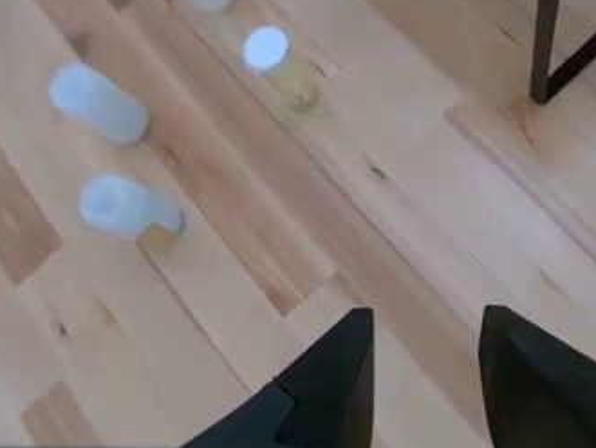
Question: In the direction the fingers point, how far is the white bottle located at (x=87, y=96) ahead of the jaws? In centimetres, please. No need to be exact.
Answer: 26

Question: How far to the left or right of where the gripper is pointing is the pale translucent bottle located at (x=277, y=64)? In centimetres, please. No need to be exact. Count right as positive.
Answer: -7

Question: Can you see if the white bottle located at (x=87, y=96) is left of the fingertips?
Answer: yes

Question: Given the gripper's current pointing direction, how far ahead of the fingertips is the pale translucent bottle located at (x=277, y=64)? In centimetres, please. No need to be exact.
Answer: 24

